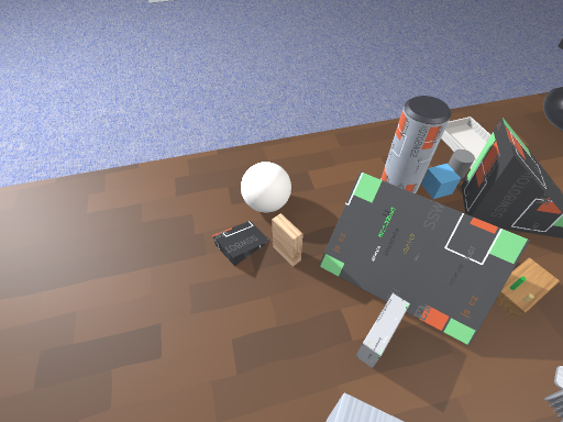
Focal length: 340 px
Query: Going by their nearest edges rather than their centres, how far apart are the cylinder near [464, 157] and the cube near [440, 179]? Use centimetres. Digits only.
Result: 1.6
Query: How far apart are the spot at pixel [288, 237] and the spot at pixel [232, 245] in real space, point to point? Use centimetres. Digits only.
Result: 7.8
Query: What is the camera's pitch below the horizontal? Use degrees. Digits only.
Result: 51
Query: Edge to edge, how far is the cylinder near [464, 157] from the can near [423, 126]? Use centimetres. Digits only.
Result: 5.5
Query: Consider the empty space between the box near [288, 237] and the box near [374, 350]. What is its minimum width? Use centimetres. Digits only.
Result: 10.9
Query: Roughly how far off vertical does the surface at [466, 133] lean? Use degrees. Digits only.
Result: 89
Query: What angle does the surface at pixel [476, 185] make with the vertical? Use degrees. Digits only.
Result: 0
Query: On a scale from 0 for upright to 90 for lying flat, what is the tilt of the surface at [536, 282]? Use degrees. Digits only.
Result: 90
